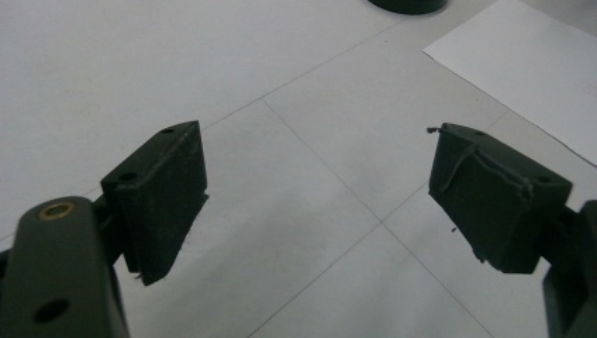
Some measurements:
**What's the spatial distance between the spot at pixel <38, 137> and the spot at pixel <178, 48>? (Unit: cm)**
8.7 centimeters

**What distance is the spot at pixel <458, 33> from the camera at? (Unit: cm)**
20.4 centimeters

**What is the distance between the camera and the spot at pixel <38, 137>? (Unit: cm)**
14.7 centimeters

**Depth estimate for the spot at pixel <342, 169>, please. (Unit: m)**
0.146 meters

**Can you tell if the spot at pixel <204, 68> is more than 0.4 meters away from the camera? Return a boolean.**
false

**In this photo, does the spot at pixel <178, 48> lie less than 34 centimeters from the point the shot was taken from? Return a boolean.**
true

